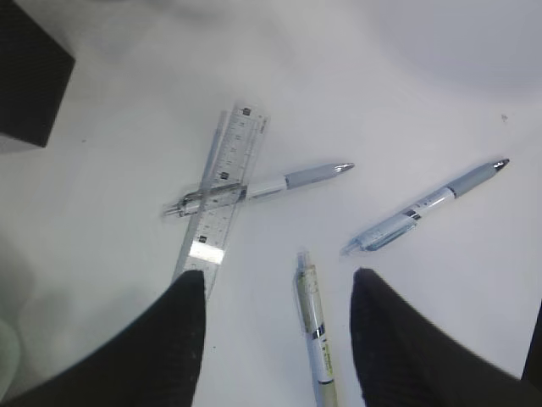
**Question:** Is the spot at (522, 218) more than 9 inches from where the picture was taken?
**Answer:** yes

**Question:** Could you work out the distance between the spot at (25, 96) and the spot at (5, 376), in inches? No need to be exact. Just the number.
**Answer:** 7

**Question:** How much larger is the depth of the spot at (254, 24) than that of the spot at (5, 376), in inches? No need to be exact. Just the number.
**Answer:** 3

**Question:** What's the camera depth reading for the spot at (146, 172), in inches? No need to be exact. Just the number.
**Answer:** 13

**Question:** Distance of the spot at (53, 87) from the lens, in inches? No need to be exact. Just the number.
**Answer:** 12

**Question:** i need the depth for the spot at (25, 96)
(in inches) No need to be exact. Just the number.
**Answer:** 11

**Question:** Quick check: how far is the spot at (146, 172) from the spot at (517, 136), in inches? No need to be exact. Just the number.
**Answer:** 12

